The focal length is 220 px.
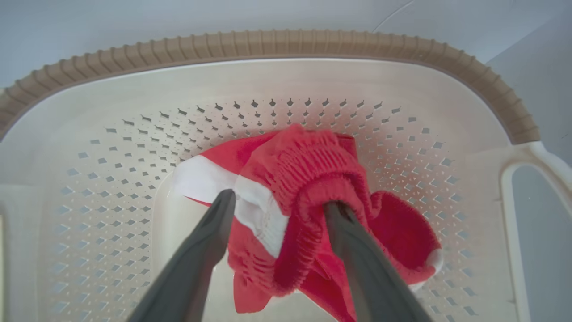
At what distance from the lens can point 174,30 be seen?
0.167 metres
